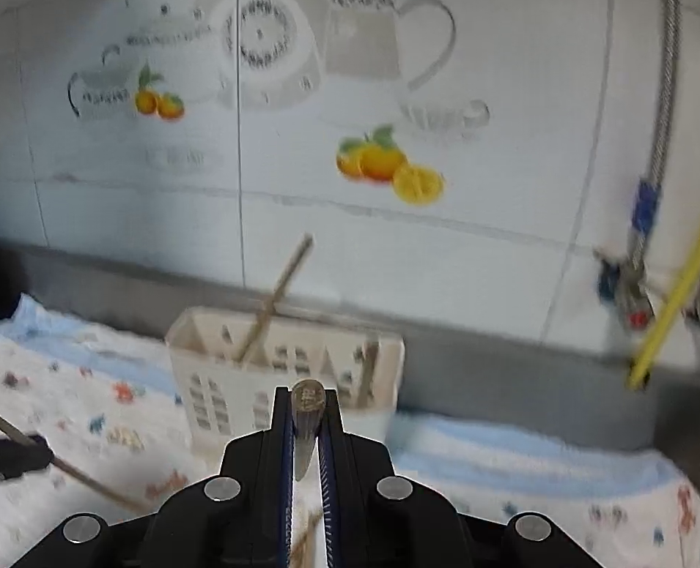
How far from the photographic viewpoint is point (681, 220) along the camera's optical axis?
0.340 meters

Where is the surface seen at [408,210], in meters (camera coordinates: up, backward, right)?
(0.068, -0.413, 0.055)

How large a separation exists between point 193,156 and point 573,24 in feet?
1.265

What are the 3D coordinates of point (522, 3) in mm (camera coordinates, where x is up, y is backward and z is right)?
(228, -300, 148)

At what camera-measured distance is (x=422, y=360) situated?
457 mm

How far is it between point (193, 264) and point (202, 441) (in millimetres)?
205

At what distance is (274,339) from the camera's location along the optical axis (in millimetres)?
400

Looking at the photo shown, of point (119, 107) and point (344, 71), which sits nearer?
point (344, 71)

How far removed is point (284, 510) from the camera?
74 mm

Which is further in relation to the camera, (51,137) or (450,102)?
(51,137)

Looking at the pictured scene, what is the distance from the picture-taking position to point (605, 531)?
35.3 centimetres

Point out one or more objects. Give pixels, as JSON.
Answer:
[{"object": "holder", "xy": [286, 378]}]

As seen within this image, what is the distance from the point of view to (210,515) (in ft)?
0.218

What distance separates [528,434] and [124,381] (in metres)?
0.480

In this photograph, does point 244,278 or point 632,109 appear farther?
point 244,278

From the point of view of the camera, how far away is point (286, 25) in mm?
352

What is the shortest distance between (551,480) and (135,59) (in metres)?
0.624

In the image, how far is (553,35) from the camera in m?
0.306
